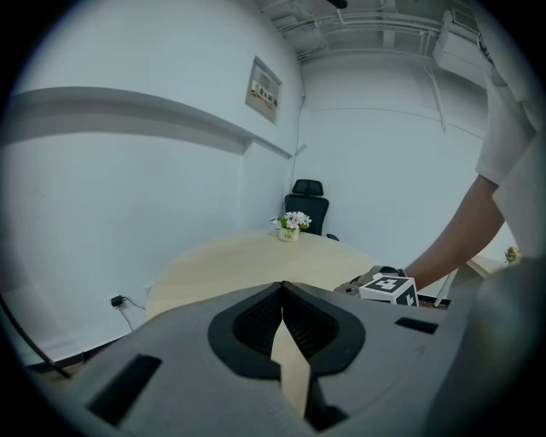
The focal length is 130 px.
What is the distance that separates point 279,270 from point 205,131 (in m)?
0.954

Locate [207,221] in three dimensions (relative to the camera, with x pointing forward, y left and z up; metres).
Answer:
(0.892, 0.503, -0.021)

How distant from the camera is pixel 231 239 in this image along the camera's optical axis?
708mm

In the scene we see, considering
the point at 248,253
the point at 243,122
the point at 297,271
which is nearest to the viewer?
the point at 297,271

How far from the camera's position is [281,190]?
4.861 ft

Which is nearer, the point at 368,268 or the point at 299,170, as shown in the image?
the point at 368,268

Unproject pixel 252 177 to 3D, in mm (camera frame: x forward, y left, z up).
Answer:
(1088, 199, 355)

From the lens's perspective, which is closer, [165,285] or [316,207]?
[165,285]

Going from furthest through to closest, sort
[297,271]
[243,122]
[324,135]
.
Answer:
[324,135] → [243,122] → [297,271]

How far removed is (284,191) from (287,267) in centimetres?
118.0

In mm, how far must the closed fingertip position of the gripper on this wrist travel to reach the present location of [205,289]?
352

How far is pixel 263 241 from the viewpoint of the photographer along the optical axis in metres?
0.734

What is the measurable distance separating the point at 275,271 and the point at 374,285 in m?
0.357

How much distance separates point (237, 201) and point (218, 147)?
0.469 m

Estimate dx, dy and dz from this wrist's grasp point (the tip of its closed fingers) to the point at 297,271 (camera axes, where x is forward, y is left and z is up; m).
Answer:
(0.368, -0.076, -0.154)

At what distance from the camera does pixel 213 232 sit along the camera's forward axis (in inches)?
37.57

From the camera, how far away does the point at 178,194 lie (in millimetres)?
677

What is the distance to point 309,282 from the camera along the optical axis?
421mm

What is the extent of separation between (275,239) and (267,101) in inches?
47.93

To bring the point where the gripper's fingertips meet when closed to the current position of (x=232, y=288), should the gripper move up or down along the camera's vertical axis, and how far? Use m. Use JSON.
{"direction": "down", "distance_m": 0.161}

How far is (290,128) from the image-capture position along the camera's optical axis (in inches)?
50.09

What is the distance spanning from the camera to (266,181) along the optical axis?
123.8 centimetres

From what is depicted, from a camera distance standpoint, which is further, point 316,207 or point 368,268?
point 316,207

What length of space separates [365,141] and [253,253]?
4.920 feet

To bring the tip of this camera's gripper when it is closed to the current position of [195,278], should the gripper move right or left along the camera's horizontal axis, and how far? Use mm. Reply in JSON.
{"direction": "left", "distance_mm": 275}

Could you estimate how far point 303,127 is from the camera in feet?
4.458

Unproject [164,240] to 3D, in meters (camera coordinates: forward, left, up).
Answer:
(0.642, 0.682, -0.133)
